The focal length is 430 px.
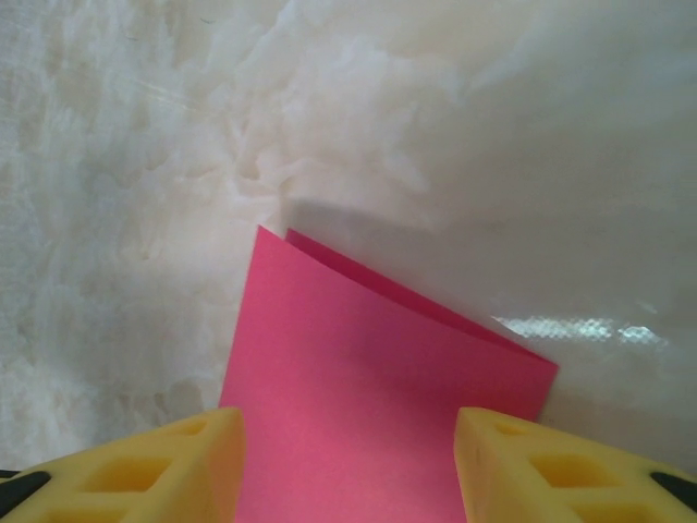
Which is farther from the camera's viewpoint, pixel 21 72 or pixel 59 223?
pixel 21 72

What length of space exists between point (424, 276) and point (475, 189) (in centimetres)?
2.6

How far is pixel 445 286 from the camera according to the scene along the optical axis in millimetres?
113

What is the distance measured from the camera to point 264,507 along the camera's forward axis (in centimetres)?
14.9

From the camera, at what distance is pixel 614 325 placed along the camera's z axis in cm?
9.0

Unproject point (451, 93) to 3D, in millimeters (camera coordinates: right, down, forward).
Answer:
(27, -46, 114)

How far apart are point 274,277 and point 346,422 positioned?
0.173 ft

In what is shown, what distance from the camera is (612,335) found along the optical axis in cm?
9.0

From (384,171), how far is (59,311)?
256 mm

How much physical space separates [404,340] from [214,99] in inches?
5.14

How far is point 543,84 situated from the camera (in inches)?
3.91

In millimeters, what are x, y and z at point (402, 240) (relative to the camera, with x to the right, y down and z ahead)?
(15, -7, 121)

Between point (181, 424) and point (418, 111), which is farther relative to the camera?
point (418, 111)

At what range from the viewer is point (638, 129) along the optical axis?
0.289 ft

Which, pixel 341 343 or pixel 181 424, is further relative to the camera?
pixel 341 343

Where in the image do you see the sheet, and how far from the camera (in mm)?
[370, 381], 123 mm

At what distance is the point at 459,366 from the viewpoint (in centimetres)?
10.8

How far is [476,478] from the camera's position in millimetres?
79
